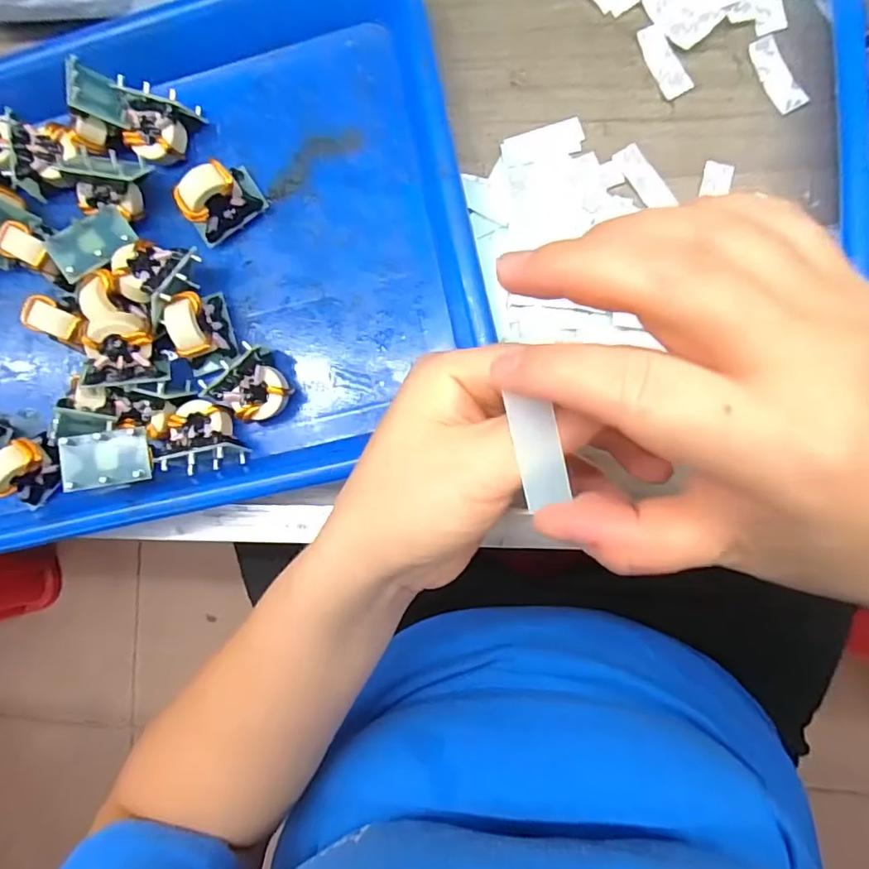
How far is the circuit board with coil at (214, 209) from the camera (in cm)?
26.9
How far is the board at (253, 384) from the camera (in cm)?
26.9
